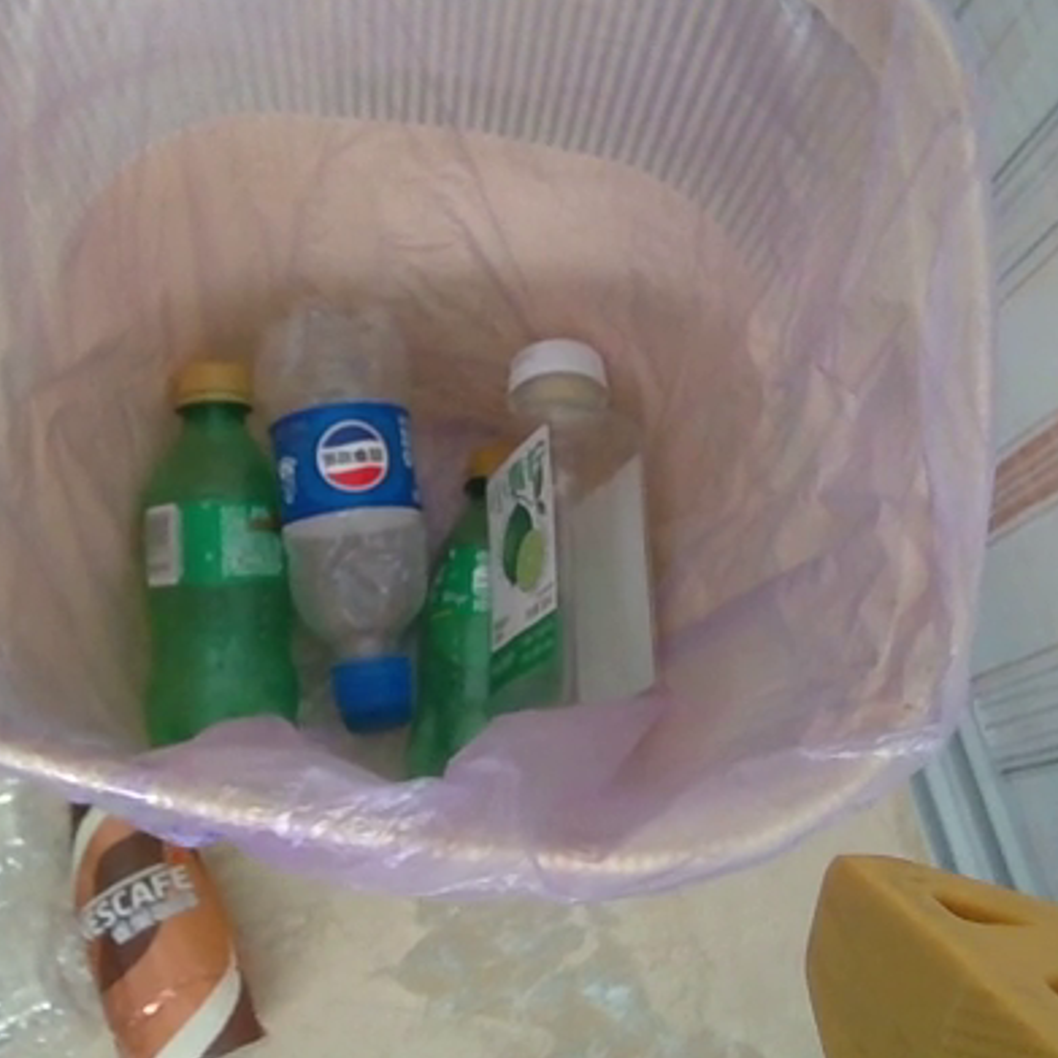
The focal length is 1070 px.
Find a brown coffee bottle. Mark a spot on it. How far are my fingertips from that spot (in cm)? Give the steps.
Where the fingertips would meet: at (391, 905), depth ≈ 9.4 cm
Brown coffee bottle: at (161, 948), depth ≈ 39.7 cm
Ahead = object depth − fingertip depth = 39.7 − 9.4 = 30.3 cm
Right of the fingertips ≈ -8.4 cm
Down from the fingertips ≈ 12.6 cm
Straight-line distance = √(ahead² + right² + down²) = √(30.3² + (-8.4)² + 12.6²) = 33.9 cm
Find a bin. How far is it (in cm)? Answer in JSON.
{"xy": [415, 174], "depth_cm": 37.2}
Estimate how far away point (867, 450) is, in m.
0.24
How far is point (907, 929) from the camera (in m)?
0.08
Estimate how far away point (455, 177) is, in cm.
37.0
